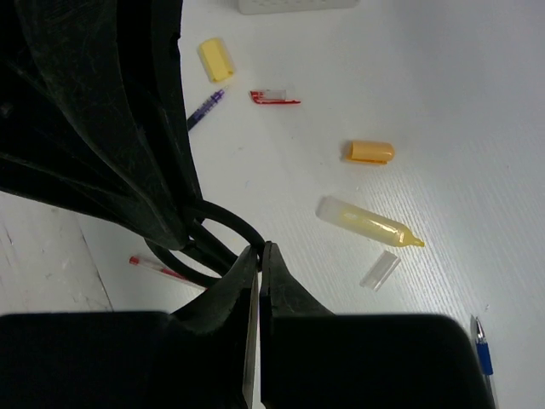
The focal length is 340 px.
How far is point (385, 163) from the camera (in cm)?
31.8
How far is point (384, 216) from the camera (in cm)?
33.0
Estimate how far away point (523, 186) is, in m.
0.32
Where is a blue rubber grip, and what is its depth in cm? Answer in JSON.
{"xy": [483, 353], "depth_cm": 31.9}
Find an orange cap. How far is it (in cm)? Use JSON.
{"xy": [362, 151], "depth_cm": 31.4}
